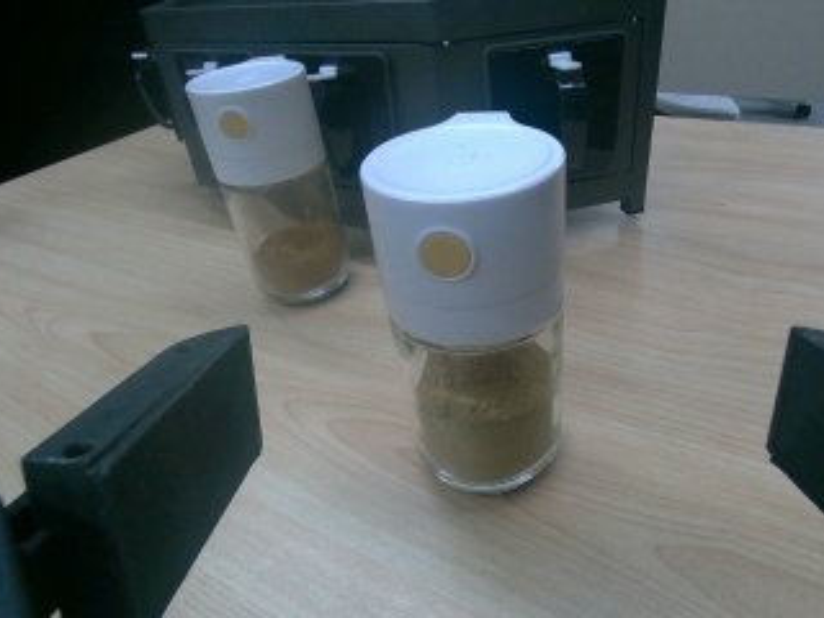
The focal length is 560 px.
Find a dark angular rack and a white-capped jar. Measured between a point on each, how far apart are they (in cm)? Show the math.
Dark angular rack: at (433, 63), depth: about 30.4 cm
White-capped jar: at (477, 302), depth: about 16.7 cm
Difference in the image plane: about 13.4 cm
Depth difference = 30.4 - 16.7 = 13.7 cm
Straight-line distance = sqrt(difference in the image plane^2 + depth difference^2) = sqrt(13.4^2 + 13.7^2) = 19.2 cm
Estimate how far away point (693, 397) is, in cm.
26.3
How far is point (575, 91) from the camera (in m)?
0.308
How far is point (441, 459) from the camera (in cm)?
22.1
